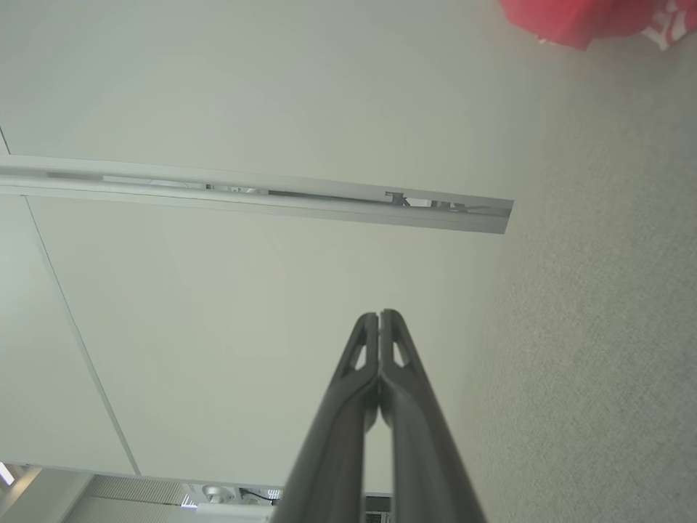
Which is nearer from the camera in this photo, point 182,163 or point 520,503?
point 520,503

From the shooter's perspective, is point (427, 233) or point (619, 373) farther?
point (427, 233)

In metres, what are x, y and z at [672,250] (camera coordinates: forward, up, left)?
(0.157, 0.006, -0.154)

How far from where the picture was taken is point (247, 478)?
110.8cm

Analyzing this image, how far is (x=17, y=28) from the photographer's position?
62.0cm

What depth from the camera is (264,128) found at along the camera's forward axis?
0.67m

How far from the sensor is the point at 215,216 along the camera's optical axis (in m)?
0.74

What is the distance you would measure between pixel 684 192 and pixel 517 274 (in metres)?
0.19

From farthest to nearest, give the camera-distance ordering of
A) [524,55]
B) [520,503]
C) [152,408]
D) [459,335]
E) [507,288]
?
[152,408], [459,335], [524,55], [507,288], [520,503]

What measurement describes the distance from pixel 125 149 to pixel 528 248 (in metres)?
0.71

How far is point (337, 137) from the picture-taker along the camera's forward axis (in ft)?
2.20

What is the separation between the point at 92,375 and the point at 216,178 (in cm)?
64.1

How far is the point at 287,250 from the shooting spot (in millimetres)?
766

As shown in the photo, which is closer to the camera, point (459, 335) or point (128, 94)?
point (128, 94)

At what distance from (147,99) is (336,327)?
56.6 centimetres

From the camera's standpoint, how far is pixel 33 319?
858 mm

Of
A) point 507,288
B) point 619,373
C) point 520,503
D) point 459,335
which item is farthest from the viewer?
point 459,335

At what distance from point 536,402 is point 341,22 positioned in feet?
2.00

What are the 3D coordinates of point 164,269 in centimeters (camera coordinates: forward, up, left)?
(78.8, -2.0, 38.8)

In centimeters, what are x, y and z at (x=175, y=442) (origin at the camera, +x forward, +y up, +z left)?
(103.5, -52.6, 50.5)

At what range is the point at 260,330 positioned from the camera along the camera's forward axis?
0.85m

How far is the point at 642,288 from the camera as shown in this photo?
17.3 cm

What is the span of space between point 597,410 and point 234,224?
0.69 metres
